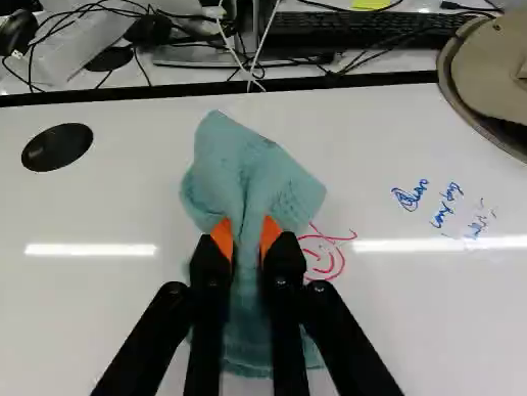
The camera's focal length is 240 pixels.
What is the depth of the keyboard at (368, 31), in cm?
40.8
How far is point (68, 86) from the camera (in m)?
0.39
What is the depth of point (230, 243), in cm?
14.0
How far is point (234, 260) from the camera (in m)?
0.14
